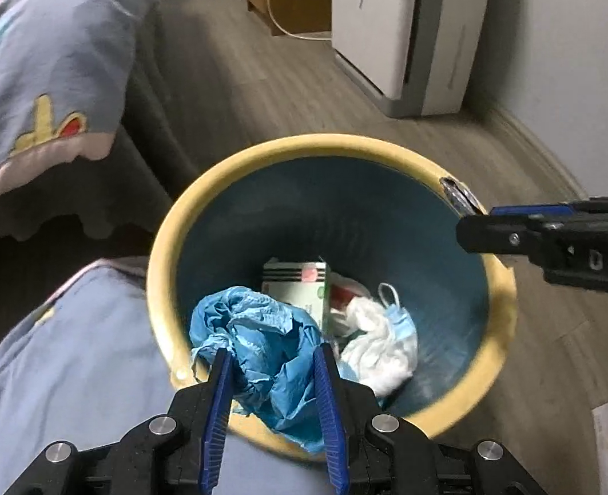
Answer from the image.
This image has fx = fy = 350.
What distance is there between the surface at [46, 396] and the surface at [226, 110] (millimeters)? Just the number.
774
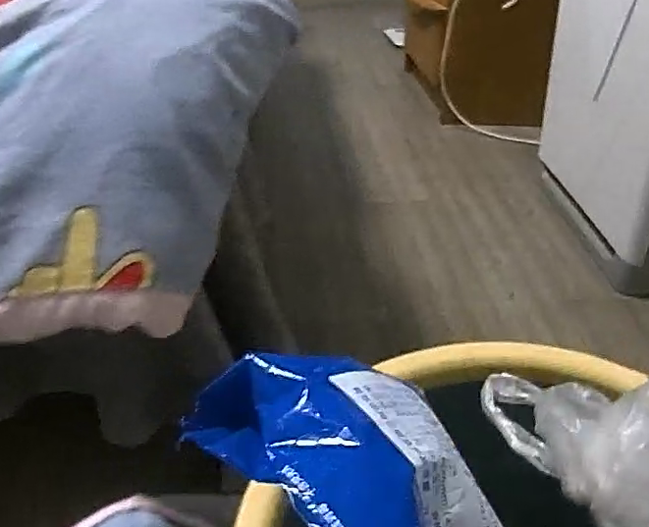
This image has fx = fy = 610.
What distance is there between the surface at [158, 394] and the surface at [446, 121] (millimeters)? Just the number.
1068
